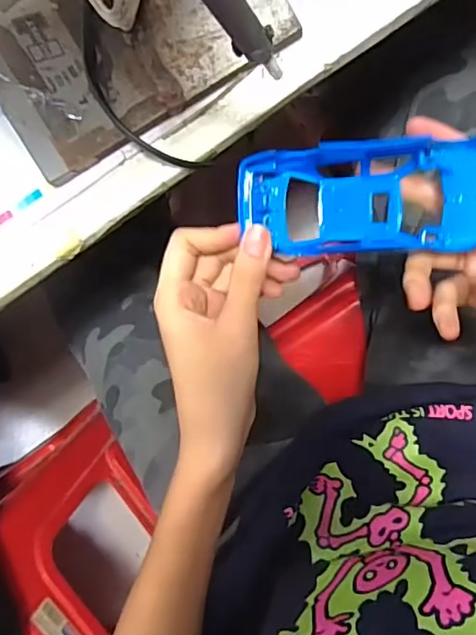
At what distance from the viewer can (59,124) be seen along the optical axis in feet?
0.93

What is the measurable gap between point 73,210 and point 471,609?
0.900 feet

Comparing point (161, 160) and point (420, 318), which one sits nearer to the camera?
point (161, 160)

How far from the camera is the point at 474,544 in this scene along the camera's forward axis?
0.27 m

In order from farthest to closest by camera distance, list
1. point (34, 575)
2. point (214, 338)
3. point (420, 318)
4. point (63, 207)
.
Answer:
point (34, 575) → point (420, 318) → point (63, 207) → point (214, 338)

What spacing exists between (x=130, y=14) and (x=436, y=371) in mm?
363

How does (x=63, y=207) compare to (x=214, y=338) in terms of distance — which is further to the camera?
(x=63, y=207)

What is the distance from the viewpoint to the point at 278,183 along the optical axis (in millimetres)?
296

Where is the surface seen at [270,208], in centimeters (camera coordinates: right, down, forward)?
(1.9, -5.9, 29.8)

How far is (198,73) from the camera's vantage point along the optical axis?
0.27 meters

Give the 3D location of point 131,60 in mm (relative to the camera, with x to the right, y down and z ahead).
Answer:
(-51, -126, 277)

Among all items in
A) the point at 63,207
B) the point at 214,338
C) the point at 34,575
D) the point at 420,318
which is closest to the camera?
the point at 214,338

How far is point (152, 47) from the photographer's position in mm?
275

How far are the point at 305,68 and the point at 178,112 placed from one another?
0.07 metres

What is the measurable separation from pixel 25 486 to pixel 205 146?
67.7 cm

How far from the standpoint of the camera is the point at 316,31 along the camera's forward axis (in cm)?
27.4

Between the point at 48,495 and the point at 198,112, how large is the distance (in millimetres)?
667

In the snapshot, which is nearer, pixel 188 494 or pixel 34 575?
pixel 188 494

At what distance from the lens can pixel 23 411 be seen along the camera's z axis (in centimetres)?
116.4

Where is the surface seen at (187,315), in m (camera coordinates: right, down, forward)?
(-0.025, -0.001, 0.281)

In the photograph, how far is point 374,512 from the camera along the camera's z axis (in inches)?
14.13

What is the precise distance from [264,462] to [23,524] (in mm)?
412

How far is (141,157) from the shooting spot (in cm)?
29.5
